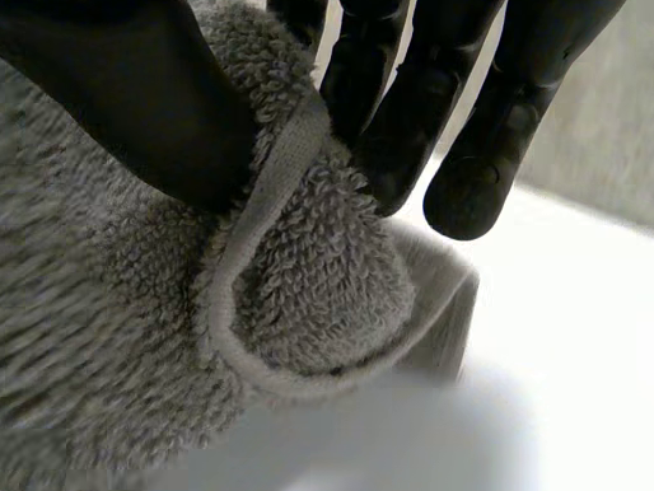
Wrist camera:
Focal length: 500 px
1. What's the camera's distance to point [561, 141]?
508 mm or so.
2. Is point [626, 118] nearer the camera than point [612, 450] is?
Nope.
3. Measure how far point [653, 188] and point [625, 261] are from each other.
Approximately 94 mm.
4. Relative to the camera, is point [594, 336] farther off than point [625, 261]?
Nope.
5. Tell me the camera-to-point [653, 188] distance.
469 mm or so.
